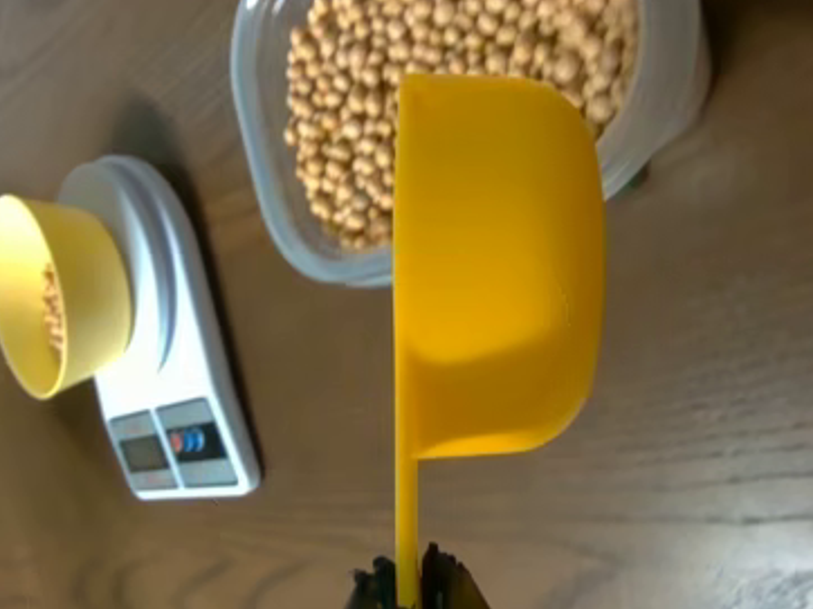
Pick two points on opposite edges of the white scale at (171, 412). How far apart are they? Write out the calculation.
Actual size ≈ 21.6 cm
Edge pixels: (103, 157), (196, 498)
Size in pixels = sqrt((196 - 103)^2 + (498 - 157)^2) = 353 px
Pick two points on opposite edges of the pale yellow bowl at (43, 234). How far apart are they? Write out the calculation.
Actual size ≈ 10.2 cm
Edge pixels: (40, 202), (76, 383)
Size in pixels = sqrt((76 - 40)^2 + (383 - 202)^2) = 185 px
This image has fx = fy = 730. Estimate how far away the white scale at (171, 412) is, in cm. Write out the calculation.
Depth = focal length * actual size / size in pixels = 730 * 21.6 / 353 = 44.7 cm
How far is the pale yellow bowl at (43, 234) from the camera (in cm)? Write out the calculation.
Depth = focal length * actual size / size in pixels = 730 * 10.2 / 185 = 40.2 cm
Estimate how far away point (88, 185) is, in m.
0.440
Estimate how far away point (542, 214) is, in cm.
9.7
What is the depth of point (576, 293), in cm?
9.8
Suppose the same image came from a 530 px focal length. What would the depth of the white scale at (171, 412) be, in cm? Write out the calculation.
Depth = focal length * actual size / size in pixels = 530 * 21.6 / 353 = 32.4 cm
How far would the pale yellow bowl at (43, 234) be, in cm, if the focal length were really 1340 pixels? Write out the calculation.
Depth = focal length * actual size / size in pixels = 1340 * 10.2 / 185 = 73.9 cm
